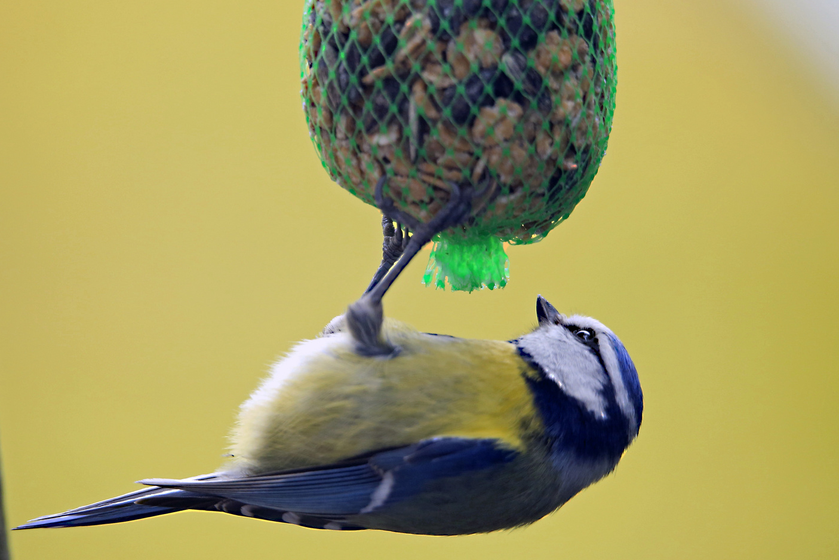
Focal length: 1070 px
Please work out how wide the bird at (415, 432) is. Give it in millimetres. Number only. 38
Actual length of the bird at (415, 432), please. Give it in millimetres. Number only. 110
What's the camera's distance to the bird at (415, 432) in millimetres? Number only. 184
